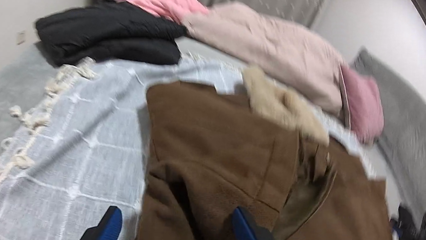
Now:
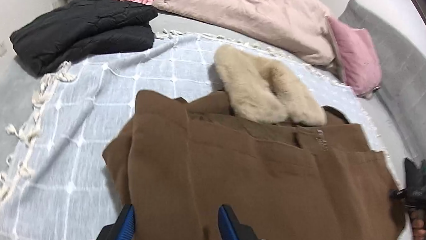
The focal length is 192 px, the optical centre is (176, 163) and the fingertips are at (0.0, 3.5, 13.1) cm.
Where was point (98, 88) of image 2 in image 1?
[121, 91]
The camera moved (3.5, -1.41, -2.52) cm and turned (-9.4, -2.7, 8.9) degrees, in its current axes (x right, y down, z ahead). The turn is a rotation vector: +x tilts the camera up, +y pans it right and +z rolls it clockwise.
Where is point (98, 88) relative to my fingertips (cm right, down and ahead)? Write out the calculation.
Same point in image 1: (121, 91)
Lens distortion: too large to triangulate
Depth: about 25.8 cm
Right of the camera: about -11.9 cm
Down from the camera: about -11.4 cm
Offset = (right, down, depth) - fingertips = (-11.9, -11.4, 25.8) - (0.0, 3.5, 13.1) = (-11.9, -14.9, 12.7) cm
Between the fingers? no
